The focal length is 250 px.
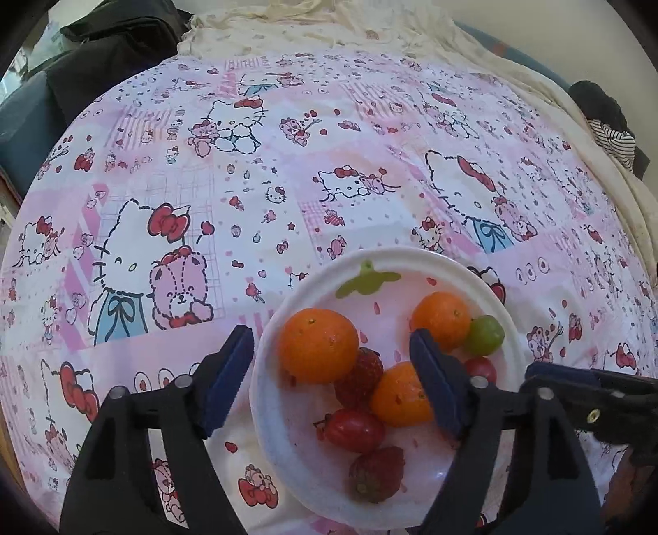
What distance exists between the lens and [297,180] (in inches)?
8.68

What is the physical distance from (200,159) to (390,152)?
0.200m

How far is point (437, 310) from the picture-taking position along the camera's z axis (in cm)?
15.6

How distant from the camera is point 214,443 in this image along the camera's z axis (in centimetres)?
11.4

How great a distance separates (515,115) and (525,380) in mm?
620

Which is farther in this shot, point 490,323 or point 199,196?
point 199,196

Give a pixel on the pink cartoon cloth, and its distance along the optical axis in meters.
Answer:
(288,185), 0.214 meters

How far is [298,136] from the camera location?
25.6cm

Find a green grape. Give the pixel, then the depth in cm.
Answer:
(485, 336), 15.1 cm

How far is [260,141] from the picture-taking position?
0.244 m

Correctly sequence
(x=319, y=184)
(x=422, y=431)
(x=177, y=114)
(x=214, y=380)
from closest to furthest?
(x=214, y=380)
(x=422, y=431)
(x=319, y=184)
(x=177, y=114)

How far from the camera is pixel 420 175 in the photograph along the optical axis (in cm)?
24.1

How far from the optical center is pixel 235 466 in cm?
11.2

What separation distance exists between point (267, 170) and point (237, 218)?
64 millimetres

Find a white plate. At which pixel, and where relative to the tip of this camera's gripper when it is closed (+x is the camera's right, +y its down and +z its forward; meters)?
[383,264], offset (0.038, -0.035, 0.050)

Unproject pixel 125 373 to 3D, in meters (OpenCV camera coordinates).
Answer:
(-0.132, 0.070, 0.111)

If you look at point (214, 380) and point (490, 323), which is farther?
point (490, 323)

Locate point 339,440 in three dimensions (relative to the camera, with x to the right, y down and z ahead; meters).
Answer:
(0.005, 0.101, 0.119)

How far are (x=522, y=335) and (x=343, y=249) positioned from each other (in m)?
0.179

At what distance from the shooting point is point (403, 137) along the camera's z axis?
0.272 m

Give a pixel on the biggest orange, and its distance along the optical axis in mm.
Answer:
(319, 346), 121 mm
